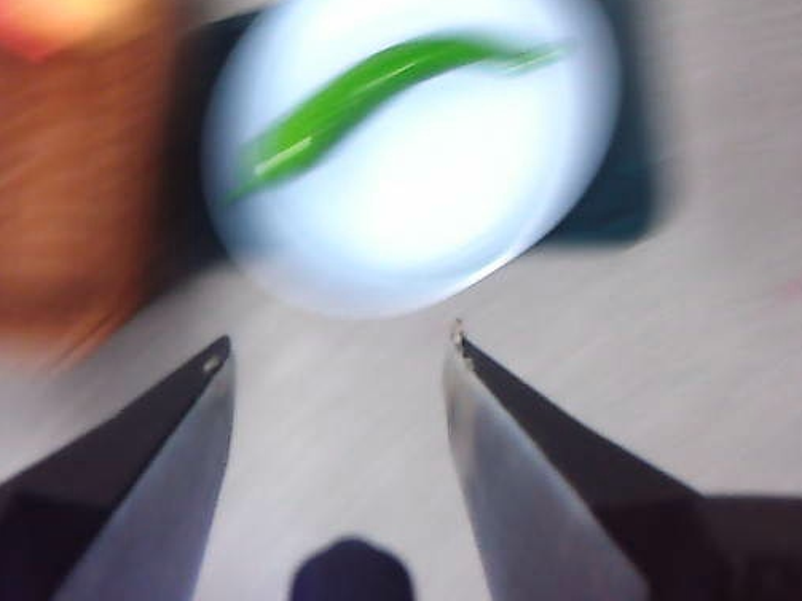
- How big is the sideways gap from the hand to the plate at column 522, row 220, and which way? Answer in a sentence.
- Lining my fingers up with the plate at column 522, row 220 takes a sideways move of 0.086 m to the right.
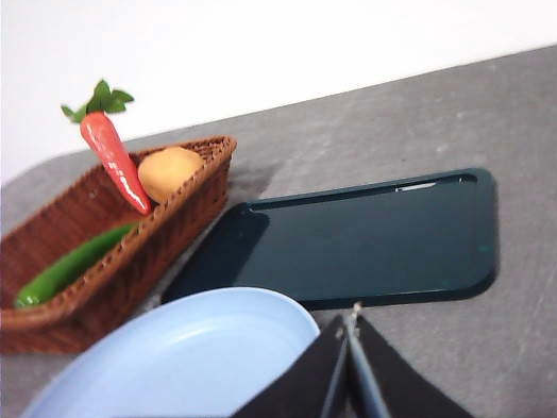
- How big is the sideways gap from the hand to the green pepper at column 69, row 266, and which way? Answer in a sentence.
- Lining my fingers up with the green pepper at column 69, row 266 takes a sideways move of 0.243 m to the left.
